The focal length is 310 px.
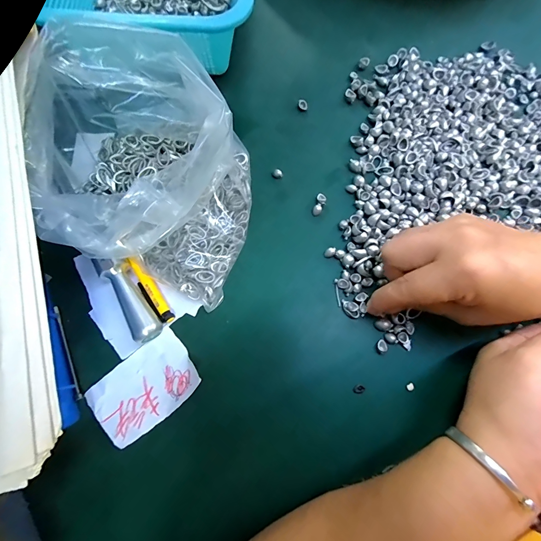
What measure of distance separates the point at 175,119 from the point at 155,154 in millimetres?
31

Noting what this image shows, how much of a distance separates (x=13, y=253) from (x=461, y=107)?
1.228 feet

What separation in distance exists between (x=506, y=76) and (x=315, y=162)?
224 millimetres

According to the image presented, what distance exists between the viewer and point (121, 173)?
235mm

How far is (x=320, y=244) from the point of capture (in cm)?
26.8

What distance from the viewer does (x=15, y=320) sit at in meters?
0.14

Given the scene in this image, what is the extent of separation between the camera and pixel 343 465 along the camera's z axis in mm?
222

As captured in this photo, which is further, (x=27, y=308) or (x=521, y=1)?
(x=521, y=1)

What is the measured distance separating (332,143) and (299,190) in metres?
0.06

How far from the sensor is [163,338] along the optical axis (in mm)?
244

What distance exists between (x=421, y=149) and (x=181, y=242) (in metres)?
0.23

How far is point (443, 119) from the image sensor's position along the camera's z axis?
0.30 meters

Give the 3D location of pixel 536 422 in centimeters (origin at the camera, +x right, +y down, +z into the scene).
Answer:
(13.6, 7.8, 16.0)

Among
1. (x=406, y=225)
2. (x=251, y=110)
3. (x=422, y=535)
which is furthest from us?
(x=251, y=110)

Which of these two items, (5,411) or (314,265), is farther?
(314,265)

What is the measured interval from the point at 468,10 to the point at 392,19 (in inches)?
3.95

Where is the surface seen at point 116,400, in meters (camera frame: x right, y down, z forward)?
(-0.113, 0.095, 0.228)

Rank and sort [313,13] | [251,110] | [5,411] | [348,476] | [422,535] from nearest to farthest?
[5,411]
[422,535]
[348,476]
[251,110]
[313,13]

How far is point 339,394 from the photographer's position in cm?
23.7

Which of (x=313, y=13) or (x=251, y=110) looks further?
(x=313, y=13)

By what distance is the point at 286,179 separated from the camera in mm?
284

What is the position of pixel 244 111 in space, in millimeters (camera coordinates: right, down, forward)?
(-25, -155, 304)

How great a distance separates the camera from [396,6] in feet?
1.16
